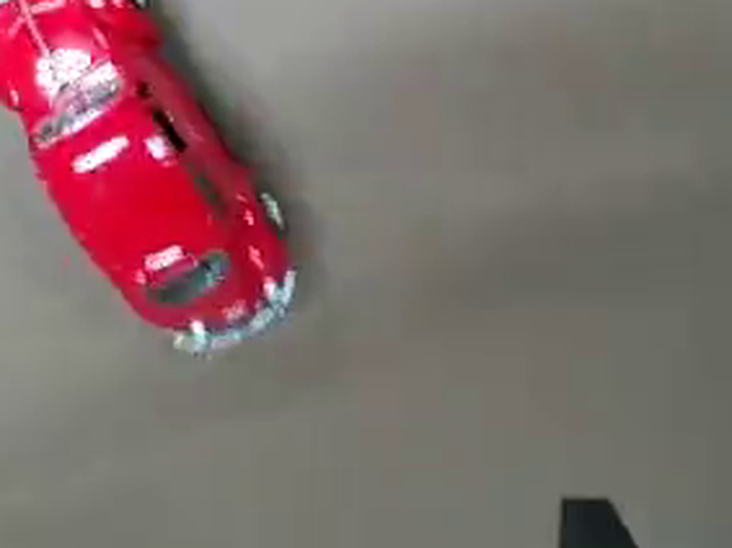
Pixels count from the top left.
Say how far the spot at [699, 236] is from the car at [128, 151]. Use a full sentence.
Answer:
The Euclidean distance from the spot at [699, 236] to the car at [128, 151] measures 6.1 inches.
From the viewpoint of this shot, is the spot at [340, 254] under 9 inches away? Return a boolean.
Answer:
false
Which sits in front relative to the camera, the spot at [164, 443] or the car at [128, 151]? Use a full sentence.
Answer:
Of the two, the spot at [164, 443] and the car at [128, 151], the one nearest the camera is the car at [128, 151].
